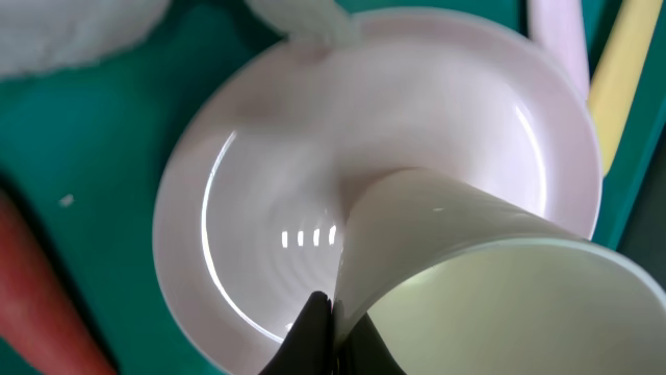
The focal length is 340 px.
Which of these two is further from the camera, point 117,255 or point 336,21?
point 117,255

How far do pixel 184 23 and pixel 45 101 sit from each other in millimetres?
58

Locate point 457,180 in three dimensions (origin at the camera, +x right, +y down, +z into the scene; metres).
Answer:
(0.052, -0.003, 0.143)

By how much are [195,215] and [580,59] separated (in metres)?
0.167

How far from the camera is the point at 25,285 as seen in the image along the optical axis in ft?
0.416

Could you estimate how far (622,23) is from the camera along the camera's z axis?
4.99 inches

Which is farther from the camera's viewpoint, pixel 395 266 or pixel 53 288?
pixel 53 288

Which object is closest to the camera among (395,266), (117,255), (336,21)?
(395,266)

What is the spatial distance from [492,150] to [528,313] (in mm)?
67

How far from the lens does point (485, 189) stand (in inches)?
5.99

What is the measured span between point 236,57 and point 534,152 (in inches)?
5.07

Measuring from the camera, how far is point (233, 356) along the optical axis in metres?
0.167

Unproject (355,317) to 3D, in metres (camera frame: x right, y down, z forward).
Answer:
(0.004, 0.027, 0.071)

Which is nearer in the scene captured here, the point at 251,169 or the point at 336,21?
the point at 336,21

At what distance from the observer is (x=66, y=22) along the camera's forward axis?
0.242 ft

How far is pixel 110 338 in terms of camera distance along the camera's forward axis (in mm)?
164

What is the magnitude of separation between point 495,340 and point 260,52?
0.131m

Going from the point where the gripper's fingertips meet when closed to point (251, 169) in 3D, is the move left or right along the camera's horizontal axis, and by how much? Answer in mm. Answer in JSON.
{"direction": "left", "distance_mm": 33}

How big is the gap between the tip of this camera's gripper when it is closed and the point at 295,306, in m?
0.079

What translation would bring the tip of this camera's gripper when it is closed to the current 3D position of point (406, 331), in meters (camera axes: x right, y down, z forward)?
(0.029, 0.021, 0.034)

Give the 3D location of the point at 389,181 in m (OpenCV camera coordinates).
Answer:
(0.023, -0.003, 0.140)

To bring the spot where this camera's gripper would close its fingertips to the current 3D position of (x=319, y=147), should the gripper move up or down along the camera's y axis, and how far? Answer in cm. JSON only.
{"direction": "up", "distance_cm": 5.0}

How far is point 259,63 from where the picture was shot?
0.122 m

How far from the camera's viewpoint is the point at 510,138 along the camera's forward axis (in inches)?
5.61

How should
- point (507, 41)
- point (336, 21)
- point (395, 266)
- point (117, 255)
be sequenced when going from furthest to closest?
point (117, 255) → point (507, 41) → point (336, 21) → point (395, 266)

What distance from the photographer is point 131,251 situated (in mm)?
147
